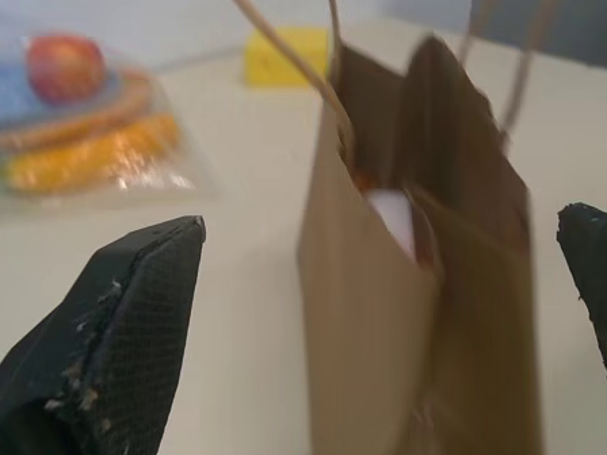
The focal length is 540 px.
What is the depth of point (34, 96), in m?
0.461
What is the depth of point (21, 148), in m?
0.416
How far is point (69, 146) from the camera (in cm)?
42.6
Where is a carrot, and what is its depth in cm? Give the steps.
Pixel: (122, 153)
Opposite edges: (9, 186), (179, 135)
Span in pixels = √((179 − 9)² + (186 − 135)²) = 177 px
Physical span ≈ 14.0 cm
Depth = focal length × physical span ÷ span in pixels = 540 × 14.0 ÷ 177 = 42.7 cm
